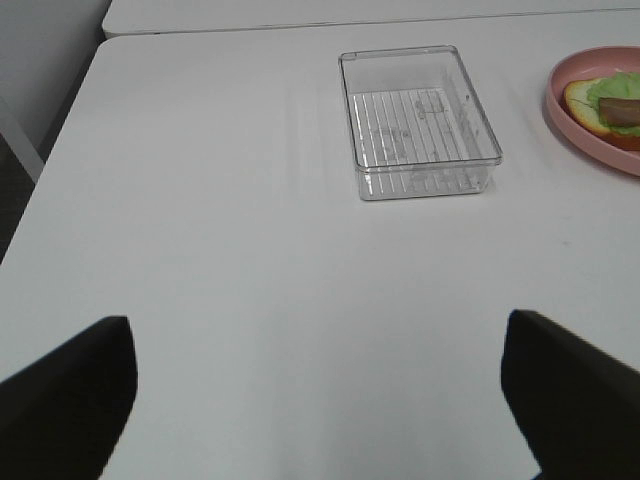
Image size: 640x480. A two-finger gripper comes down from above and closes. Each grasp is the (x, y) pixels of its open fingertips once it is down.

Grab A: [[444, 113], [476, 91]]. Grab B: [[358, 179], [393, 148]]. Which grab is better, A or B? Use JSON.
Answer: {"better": "A", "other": "too_narrow"}

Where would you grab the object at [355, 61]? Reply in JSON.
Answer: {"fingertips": [[442, 114], [488, 112]]}

